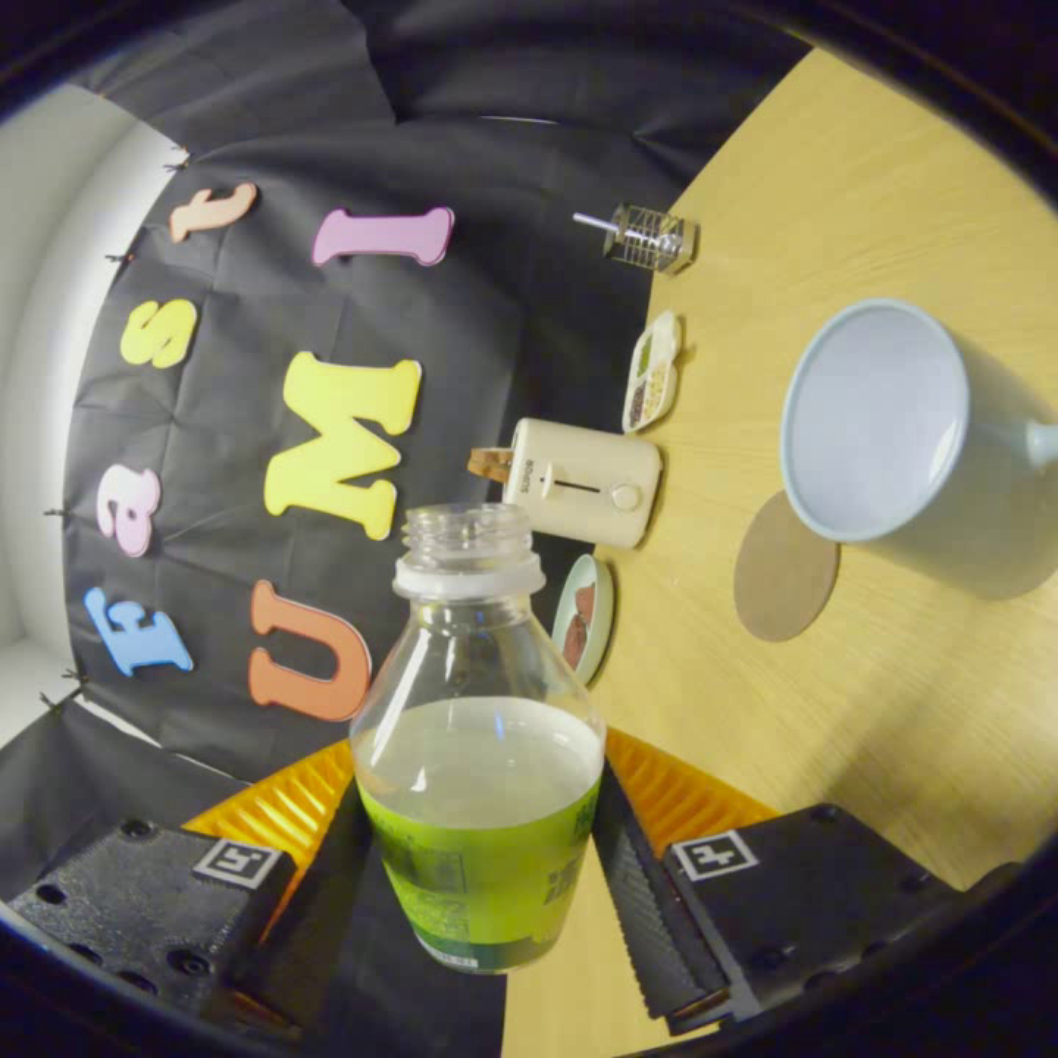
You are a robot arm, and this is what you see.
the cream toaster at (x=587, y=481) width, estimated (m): 0.160
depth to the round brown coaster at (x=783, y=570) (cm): 25.1
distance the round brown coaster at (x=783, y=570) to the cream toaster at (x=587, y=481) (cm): 24.8
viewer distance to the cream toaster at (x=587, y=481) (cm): 46.8
